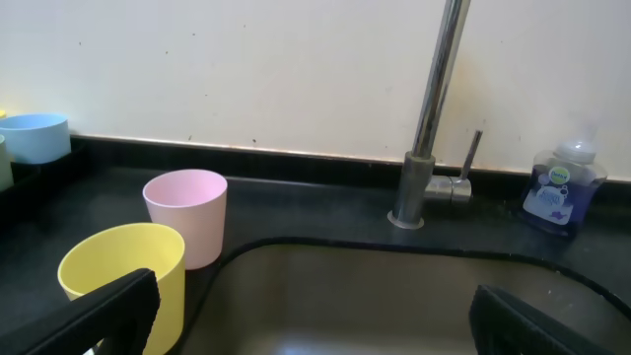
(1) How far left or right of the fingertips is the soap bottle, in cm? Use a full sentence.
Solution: The TCP must translate sideways to align with the soap bottle, by 31 centimeters to the right.
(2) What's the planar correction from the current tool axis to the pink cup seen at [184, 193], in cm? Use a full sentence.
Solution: To center the pink cup seen at [184, 193] on the tool axis, the gripper moves 14 centimeters to the left and 9 centimeters down.
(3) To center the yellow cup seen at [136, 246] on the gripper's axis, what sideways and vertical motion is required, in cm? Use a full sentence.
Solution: The in-plane displacement from the gripper axis to the yellow cup seen at [136, 246] amounts to 15 centimeters to the left and 9 centimeters down.
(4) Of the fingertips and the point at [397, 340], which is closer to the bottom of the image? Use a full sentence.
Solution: The point at [397, 340] is nearer the bottom of the image than the fingertips.
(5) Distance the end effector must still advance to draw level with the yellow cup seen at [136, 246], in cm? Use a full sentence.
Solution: The gripper's remaining advance to be level with the yellow cup seen at [136, 246] is 13 centimeters.
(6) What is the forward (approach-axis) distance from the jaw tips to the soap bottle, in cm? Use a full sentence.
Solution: Measured along the approach axis, the fingertips are short of the soap bottle by 28 centimeters.
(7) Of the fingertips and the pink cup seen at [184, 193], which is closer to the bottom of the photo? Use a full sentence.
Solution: The fingertips are closer to the bottom edge than the pink cup seen at [184, 193].
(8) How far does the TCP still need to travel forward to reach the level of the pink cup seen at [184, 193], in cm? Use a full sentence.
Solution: Moving straight along its axis, the tool tip reaches the level of the pink cup seen at [184, 193] after 21 centimeters.
